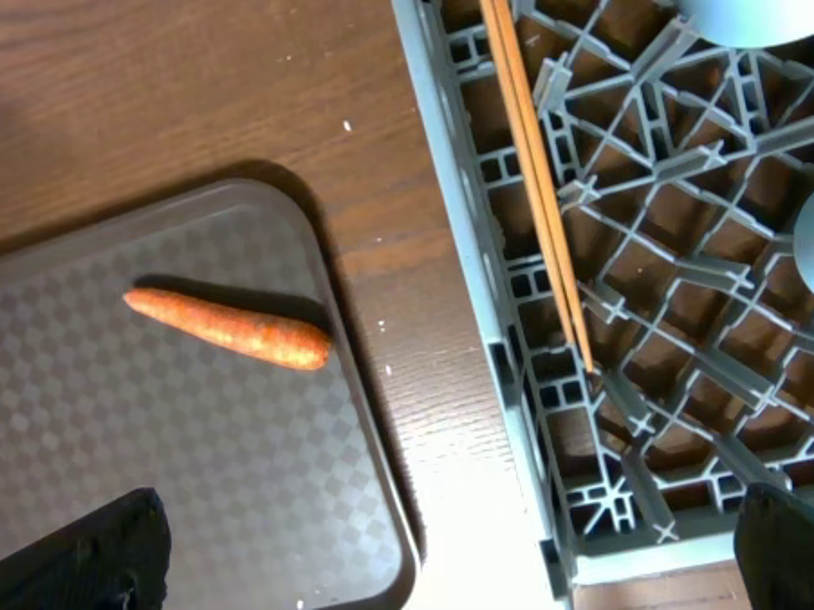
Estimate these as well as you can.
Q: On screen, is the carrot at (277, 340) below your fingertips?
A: no
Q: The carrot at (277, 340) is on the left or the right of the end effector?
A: left
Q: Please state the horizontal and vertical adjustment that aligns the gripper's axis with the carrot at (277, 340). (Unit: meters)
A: 0.098 left and 0.083 down
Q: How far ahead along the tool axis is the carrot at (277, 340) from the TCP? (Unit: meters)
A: 0.240
